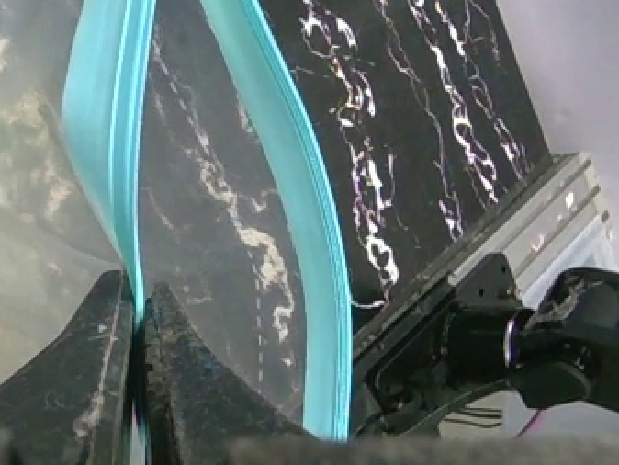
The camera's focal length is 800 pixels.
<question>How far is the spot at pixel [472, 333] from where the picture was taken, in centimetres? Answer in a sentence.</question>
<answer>In this image, the depth of the spot at pixel [472, 333] is roughly 61.8 cm.</answer>
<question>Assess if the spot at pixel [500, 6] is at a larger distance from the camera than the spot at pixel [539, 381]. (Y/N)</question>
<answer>Y</answer>
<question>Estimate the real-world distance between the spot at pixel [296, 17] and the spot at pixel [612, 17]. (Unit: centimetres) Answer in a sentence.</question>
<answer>A straight line from the spot at pixel [296, 17] to the spot at pixel [612, 17] would be 33.8 cm long.</answer>
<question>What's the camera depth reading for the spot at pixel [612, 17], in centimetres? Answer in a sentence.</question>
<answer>The distance between the lens and the spot at pixel [612, 17] is 76.2 cm.</answer>
